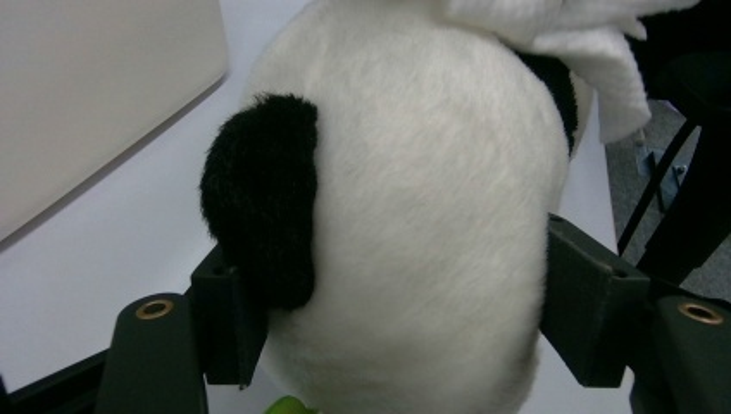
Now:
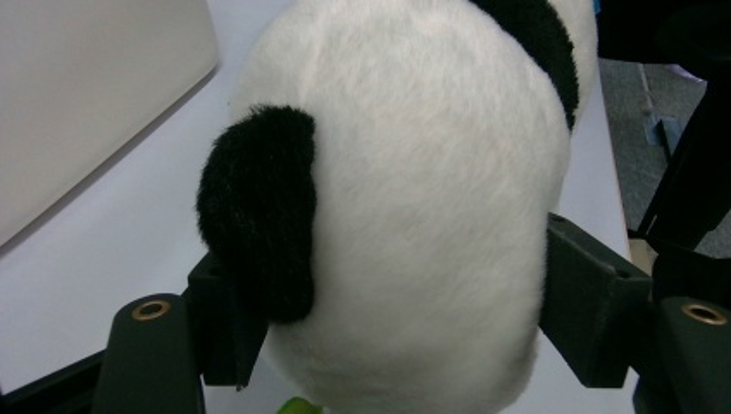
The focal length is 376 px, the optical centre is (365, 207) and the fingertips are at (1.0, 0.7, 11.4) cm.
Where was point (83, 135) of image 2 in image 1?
[87, 138]
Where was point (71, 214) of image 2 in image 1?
[68, 216]
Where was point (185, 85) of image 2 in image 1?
[193, 92]
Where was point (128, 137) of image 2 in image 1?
[131, 141]
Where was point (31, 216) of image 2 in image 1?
[28, 216]
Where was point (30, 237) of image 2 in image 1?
[24, 237]
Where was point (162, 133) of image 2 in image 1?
[166, 138]
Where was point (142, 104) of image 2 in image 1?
[148, 109]
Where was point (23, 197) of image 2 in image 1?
[21, 197]
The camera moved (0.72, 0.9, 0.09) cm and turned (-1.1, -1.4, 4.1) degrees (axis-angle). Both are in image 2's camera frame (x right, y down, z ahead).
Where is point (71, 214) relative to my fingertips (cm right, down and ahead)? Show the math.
In image 1: (68, 216)
Lens distortion: small
Without the rotation = (68, 216) rotated by (1.1, 1.4, -4.1) degrees = (84, 229)
Disparity in y = 229 − 214 = 15 px
Pixels from centre = 229 − 207 = 22 px
Depth = (focal length × move down − pixels from centre × move ahead) / disparity = (376 × 0.9 − 22 × 0.09) / 15 = (338.4 − 1.98) / 15 = 336.42 / 15 = 22.4 cm
Right of the camera ≈ -17.7 cm
Down from the camera ≈ 0.5 cm
From the fingertips = (right, down, depth) − fingertips = (-17.7, 0.5, 22.4) − (1.0, 0.7, 11.4) = (-18.7, -0.2, 11.0) cm
Between the fingers? no
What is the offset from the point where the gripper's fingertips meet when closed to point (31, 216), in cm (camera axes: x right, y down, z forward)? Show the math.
In image 1: (28, 216)
Lens distortion: small
Without the rotation = (28, 216) rotated by (1.1, 1.4, -4.1) degrees = (46, 232)
Disparity in y = 232 − 216 = 16 px
Pixels from centre = 232 − 207 = 25 px
Depth = (focal length × move down − pixels from centre × move ahead) / disparity = (376 × 0.9 − 25 × 0.09) / 16 = (338.4 − 2.25) / 16 = 336.15 / 16 = 21.0 cm
Right of the camera ≈ -18.9 cm
Down from the camera ≈ 0.5 cm
From the fingertips = (right, down, depth) − fingertips = (-18.9, 0.5, 21.0) − (1.0, 0.7, 11.4) = (-19.9, -0.2, 9.6) cm
Between the fingers? no
